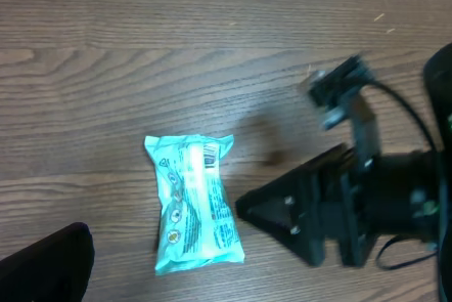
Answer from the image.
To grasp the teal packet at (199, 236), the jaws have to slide left.
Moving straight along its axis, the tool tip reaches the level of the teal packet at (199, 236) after 0.158 metres.
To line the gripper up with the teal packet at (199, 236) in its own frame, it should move 0.056 metres to the left and 0.154 metres down.
